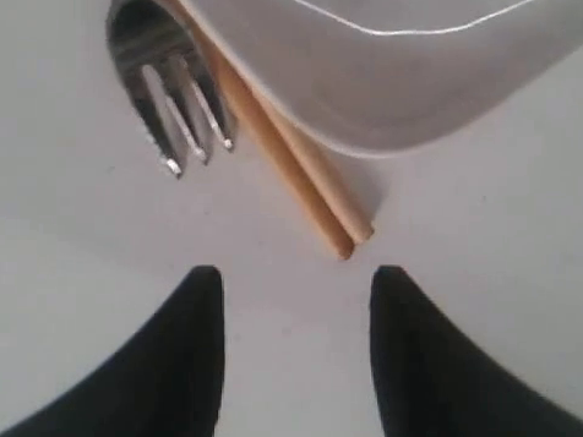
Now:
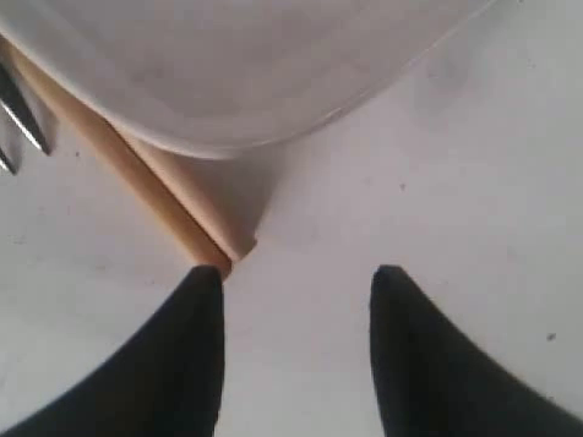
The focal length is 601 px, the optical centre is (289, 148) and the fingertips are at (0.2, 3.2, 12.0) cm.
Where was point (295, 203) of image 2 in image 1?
[404, 203]
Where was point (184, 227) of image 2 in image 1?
[322, 214]
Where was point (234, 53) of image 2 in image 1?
[374, 80]
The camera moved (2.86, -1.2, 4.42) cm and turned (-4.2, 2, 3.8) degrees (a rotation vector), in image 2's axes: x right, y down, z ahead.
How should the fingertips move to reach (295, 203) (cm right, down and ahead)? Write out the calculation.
Match in image 1: (404, 203)
Lens distortion: small
With the camera's turn undone = (404, 203) rotated by (4.2, -2, -3.8) degrees = (384, 152)
Disparity in x = 384 - 295 = 89 px
Pixels from centre = 384 - 289 = 95 px
Depth = (focal length * move right - pixels from centre * move ahead) / disparity = (601 * 2.86 - 95 * 4.42) / 89 = (1718.86 - 419.9) / 89 = 1298.96 / 89 = 14.6 cm
Right of the camera = (x - centre x) * depth / focal length = (295 - 289) * 14.6 / 601 = 0.1 cm
Down from the camera = (y - centre y) * depth / focal length = (203 - 148) * 14.6 / 601 = 1.3 cm
Offset = (right, down, depth) - fingertips = (0.1, 1.3, 14.6) - (0.2, 3.2, 12.0) = (-0.1, -1.9, 2.6) cm
Would closing now pinch that exact spot? no
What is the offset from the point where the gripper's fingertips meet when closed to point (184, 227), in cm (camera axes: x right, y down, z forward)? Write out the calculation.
Match in image 1: (322, 214)
Lens distortion: small
With the camera's turn undone = (322, 214) rotated by (4.2, -2, -3.8) degrees = (304, 168)
Disparity in x = 304 - 184 = 120 px
Pixels from centre = 304 - 289 = 15 px
Depth = (focal length * move right - pixels from centre * move ahead) / disparity = (601 * 2.86 - 15 * 4.42) / 120 = (1718.86 - 66.3) / 120 = 1652.56 / 120 = 13.8 cm
Right of the camera = (x - centre x) * depth / focal length = (184 - 289) * 13.8 / 601 = -2.4 cm
Down from the camera = (y - centre y) * depth / focal length = (227 - 148) * 13.8 / 601 = 1.8 cm
Offset = (right, down, depth) - fingertips = (-2.4, 1.8, 13.8) - (0.2, 3.2, 12.0) = (-2.6, -1.4, 1.8) cm
Would closing now pinch that exact spot? no
